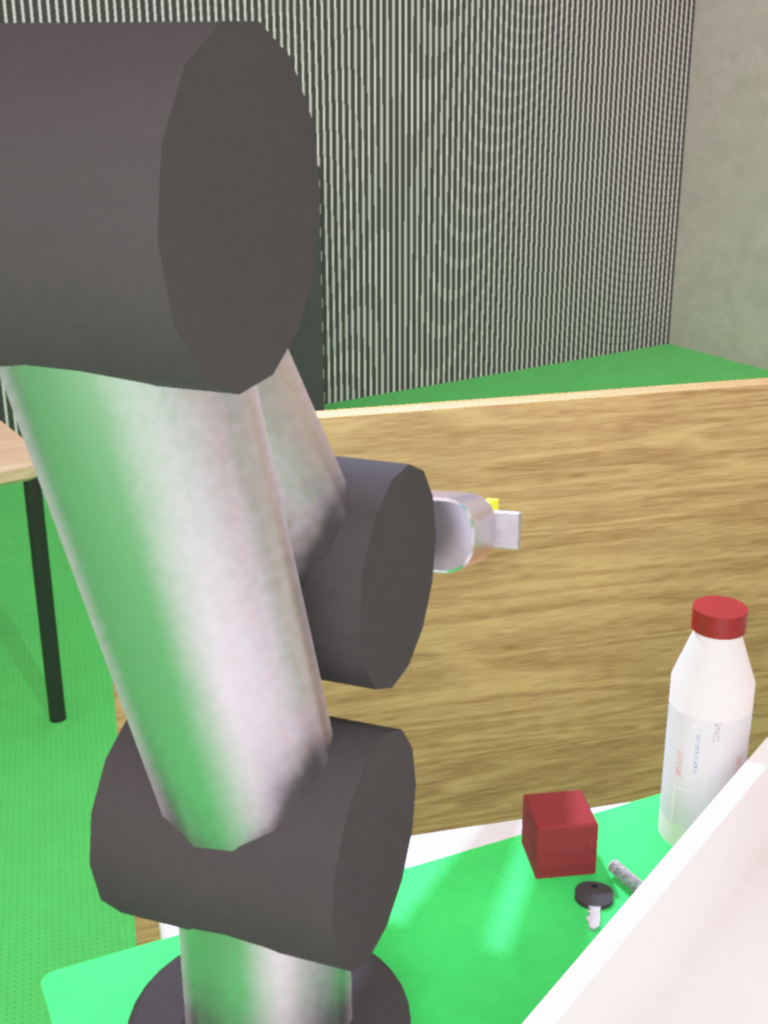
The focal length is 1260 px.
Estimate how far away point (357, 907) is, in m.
0.496
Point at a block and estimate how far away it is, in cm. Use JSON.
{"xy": [559, 834], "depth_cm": 69.8}
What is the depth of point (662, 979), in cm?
60.7
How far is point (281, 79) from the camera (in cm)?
34.4
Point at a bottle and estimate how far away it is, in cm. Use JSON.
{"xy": [706, 714], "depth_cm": 69.7}
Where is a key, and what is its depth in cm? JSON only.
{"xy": [593, 900], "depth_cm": 68.6}
